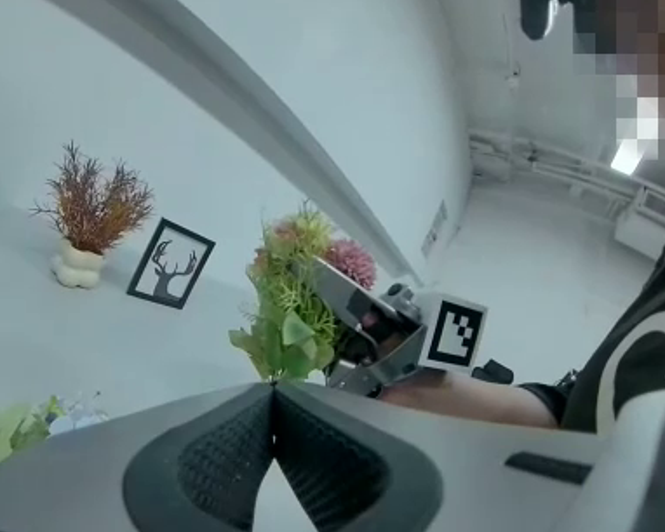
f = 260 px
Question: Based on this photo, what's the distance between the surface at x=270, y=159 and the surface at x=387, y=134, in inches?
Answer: approx 28 in

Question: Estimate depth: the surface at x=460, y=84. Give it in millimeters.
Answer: 2021 mm from the camera.

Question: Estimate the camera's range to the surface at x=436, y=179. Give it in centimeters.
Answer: Somewhere near 219 cm.

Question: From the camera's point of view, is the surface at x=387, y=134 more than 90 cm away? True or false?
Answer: true

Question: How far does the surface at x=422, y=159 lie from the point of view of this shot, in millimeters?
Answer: Roughly 1832 mm.

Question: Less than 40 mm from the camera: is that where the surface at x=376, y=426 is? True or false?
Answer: false

